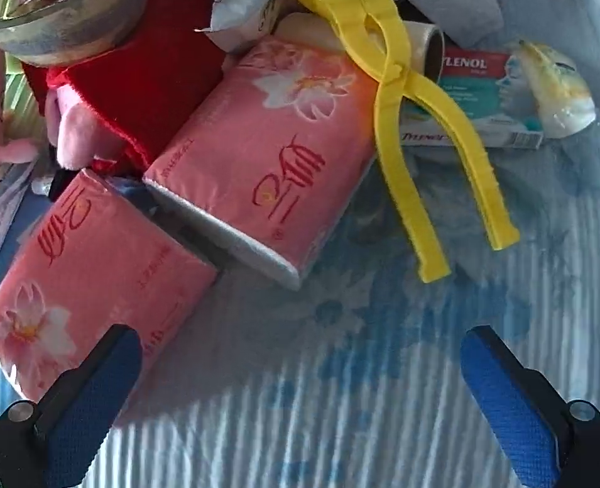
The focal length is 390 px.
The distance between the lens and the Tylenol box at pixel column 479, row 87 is 22 cm.
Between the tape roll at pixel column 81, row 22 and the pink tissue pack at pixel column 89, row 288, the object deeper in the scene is the pink tissue pack.
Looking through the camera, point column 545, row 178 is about 21 cm away.
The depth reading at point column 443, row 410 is 18 cm.
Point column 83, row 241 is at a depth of 16 cm.
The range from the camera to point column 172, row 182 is 17 cm.
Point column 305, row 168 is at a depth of 16 cm.
